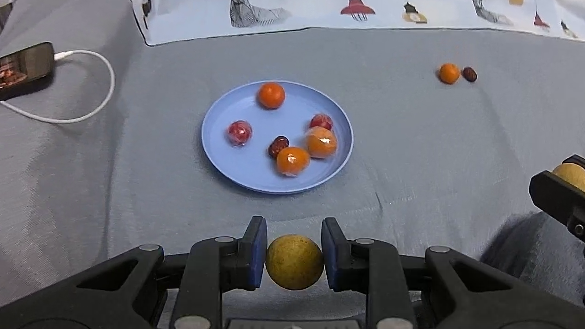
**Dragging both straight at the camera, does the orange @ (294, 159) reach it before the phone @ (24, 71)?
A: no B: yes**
A

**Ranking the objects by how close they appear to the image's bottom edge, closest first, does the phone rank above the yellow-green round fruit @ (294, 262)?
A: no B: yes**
A

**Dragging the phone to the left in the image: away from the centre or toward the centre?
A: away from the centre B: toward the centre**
A

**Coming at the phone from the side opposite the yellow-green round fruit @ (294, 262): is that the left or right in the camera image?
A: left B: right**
A

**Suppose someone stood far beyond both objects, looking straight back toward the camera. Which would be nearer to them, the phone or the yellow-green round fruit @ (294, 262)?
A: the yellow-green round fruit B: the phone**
B

